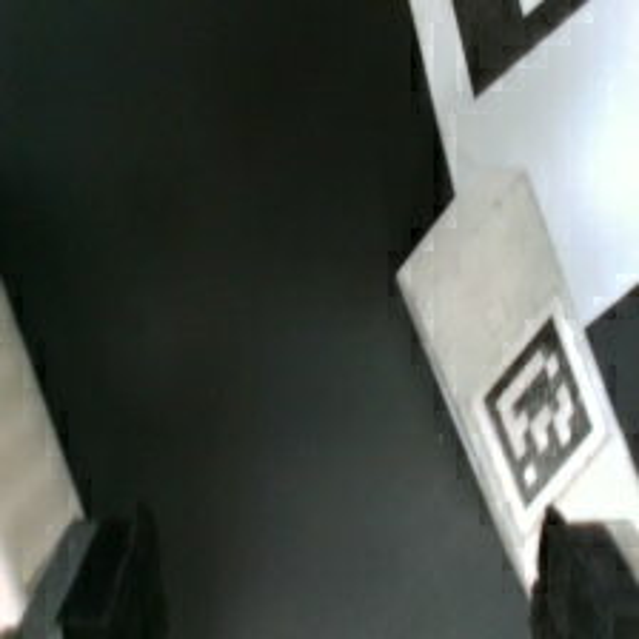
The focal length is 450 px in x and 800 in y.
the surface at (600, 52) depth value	13.2 cm
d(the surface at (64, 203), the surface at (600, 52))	16.0 cm
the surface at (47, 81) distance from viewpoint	13.1 cm
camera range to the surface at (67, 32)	13.0 cm
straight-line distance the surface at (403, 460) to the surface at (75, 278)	10.5 cm
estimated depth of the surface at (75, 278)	13.6 cm
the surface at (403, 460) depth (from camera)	14.3 cm
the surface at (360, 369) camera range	14.0 cm
